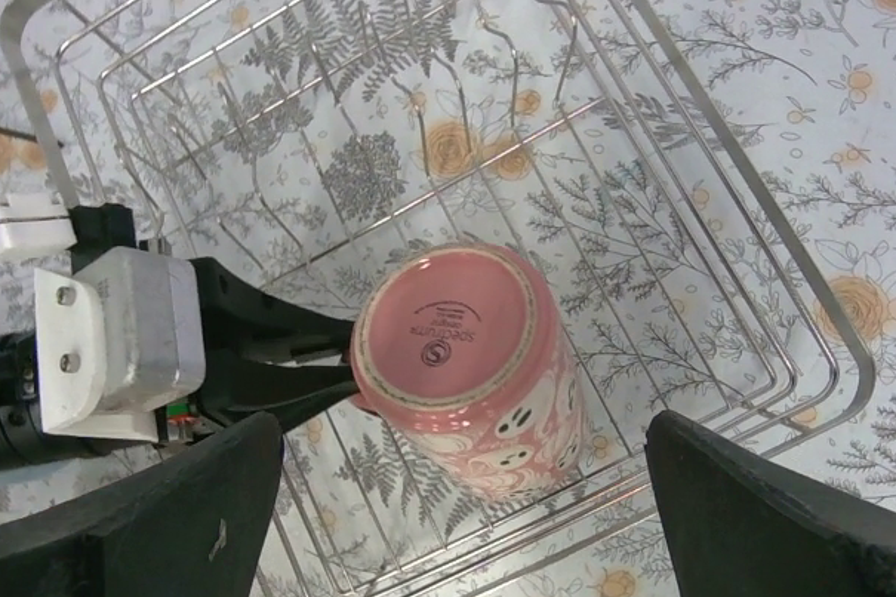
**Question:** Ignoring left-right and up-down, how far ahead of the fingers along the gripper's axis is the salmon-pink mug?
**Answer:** 74 mm or so.

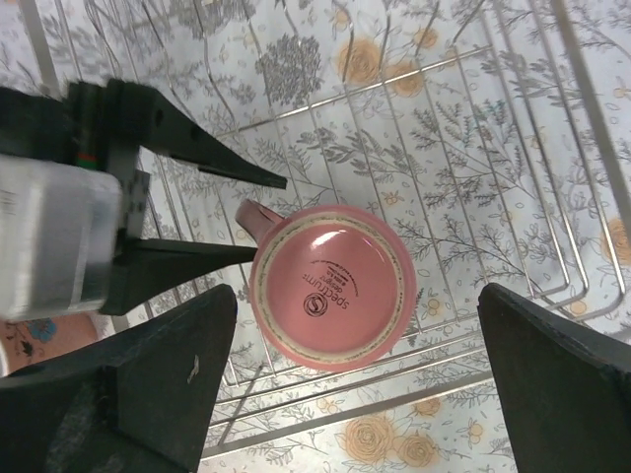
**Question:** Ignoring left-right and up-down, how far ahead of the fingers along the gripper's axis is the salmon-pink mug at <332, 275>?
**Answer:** 41 mm or so.

